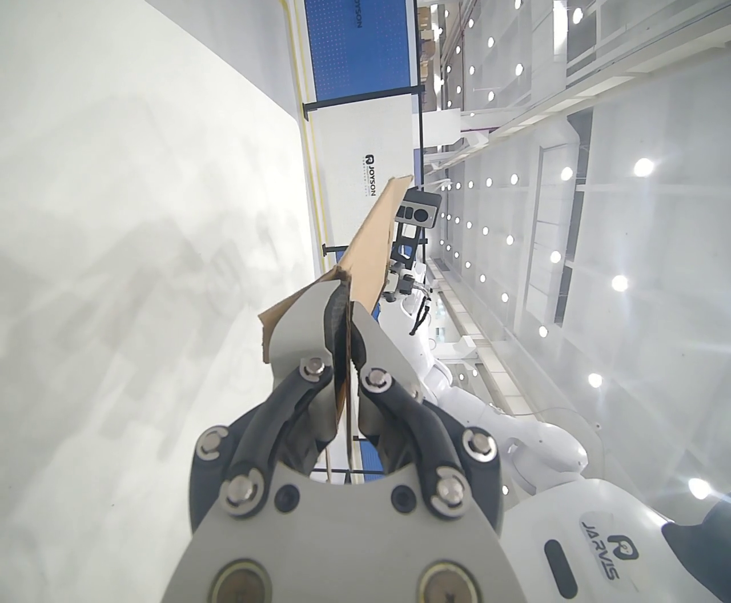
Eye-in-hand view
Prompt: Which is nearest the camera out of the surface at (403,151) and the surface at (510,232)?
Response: surface at (403,151)

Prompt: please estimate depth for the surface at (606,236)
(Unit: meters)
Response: 3.32

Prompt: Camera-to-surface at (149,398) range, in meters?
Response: 0.21

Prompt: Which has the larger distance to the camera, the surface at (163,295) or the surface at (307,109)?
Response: surface at (307,109)

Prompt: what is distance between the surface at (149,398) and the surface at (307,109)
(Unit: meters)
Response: 3.18

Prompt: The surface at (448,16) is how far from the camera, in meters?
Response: 4.75

